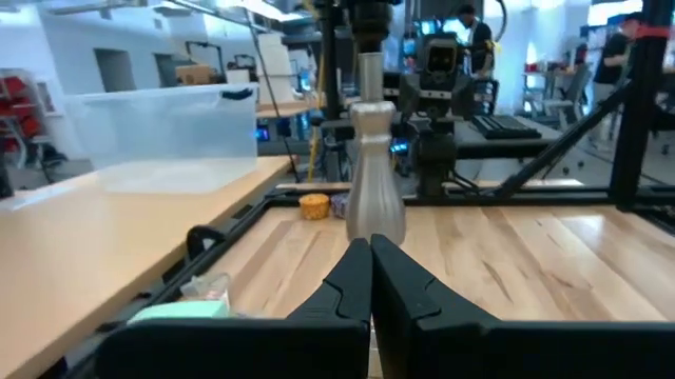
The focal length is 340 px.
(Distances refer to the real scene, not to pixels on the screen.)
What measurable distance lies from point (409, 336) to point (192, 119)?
0.741 metres

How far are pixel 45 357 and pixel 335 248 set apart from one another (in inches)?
12.72

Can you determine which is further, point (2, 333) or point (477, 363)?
point (2, 333)

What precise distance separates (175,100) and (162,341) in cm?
75.4

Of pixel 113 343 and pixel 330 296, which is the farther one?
pixel 330 296

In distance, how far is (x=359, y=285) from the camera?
7.1 cm

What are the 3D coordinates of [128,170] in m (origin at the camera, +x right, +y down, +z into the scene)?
(-0.461, -0.048, 0.735)

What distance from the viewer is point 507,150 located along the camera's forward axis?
71.6cm

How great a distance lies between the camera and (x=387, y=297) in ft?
0.257

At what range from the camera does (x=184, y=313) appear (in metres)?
0.317

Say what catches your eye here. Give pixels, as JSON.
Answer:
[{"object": "silver lamp stand", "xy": [374, 195]}]

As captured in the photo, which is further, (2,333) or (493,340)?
(2,333)

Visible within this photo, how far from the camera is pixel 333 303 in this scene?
0.206 ft

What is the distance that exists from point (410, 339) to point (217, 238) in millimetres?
479

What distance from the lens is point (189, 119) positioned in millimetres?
707

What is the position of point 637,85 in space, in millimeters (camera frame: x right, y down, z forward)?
(416, -149, 472)

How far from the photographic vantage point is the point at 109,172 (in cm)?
73.9

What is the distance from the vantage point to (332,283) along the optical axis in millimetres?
72
